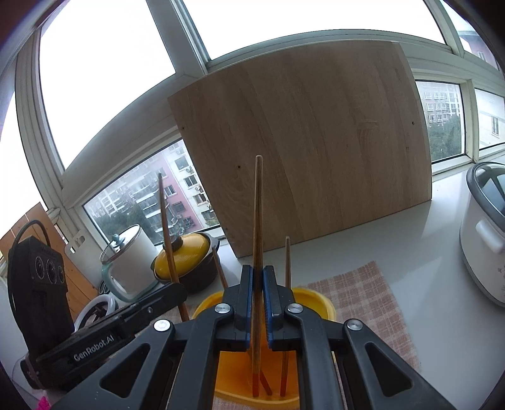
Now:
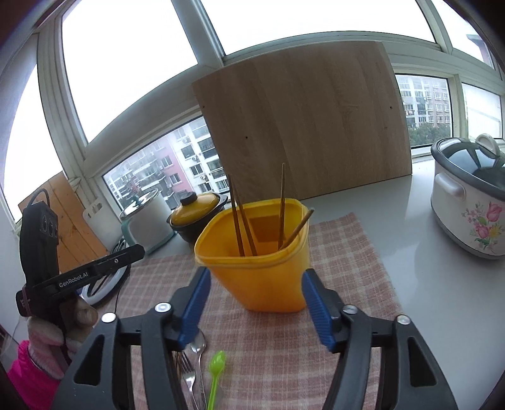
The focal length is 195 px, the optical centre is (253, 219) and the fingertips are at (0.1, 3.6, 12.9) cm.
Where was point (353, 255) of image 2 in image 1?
[375, 323]
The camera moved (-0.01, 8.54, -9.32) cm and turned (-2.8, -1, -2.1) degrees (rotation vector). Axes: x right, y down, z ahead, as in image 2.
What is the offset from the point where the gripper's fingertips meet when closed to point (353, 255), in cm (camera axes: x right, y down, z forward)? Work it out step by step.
Match in image 1: (375, 323)
Lens distortion: too large to triangulate
Depth ≈ 31.4 cm
Right of the camera ≈ 17.9 cm
Down from the camera ≈ 6.5 cm
From the fingertips = (right, down, depth) − fingertips = (17.9, 6.5, 31.4) − (0.1, 3.6, 12.9) = (17.8, 2.9, 18.5) cm
Between the fingers? no
